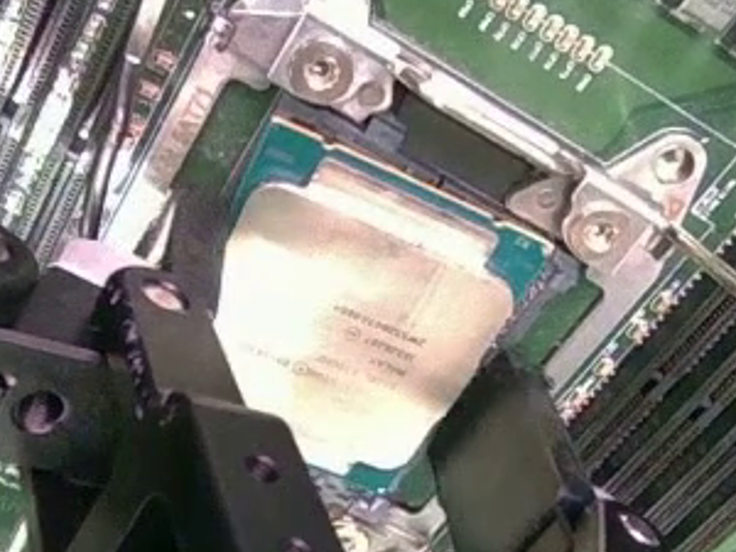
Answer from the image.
Not the pixel distance, the real one: how far is the point at (337,391) from the point at (33,114), in millimetres? -> 61 mm
Of the point at (408,116) and the point at (425,450), which has the smaller depth? -> The point at (408,116)
Would the point at (33,114) be more than 70 mm from the camera in this shot? -> Yes
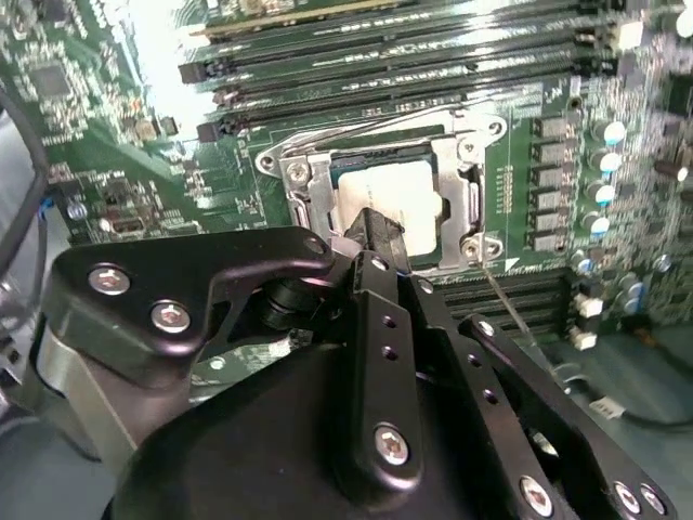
Not the pixel distance, the real one: how far is the point at (51,457) from the point at (336,456), in millimetres? -> 227 mm
Of the point at (524,128) and the point at (51,457), which has the smaller depth? -> The point at (524,128)
Would the point at (630,402) be more than 370 mm from the camera in this shot? -> No
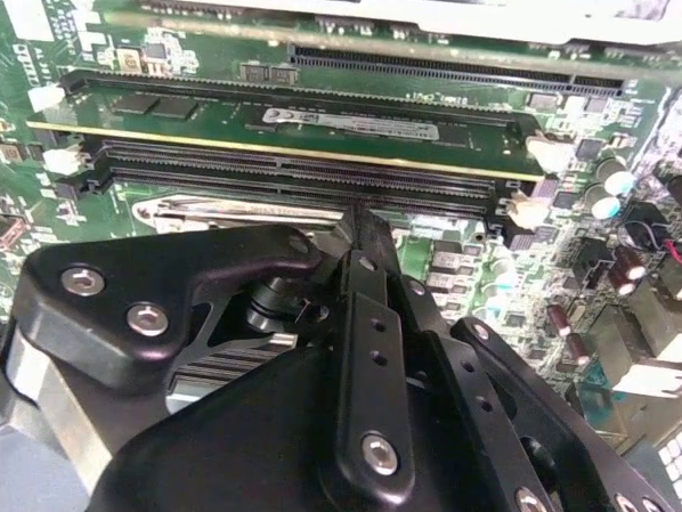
Not the pixel distance, the real one: how far is the point at (350,379) from the point at (419,462), in millimetres? -> 18 mm
Of the point at (419,462) and the point at (318,202), which has the smaller depth? -> The point at (419,462)
Would the point at (509,110) be more than 100 mm from the camera in this shot? -> Yes
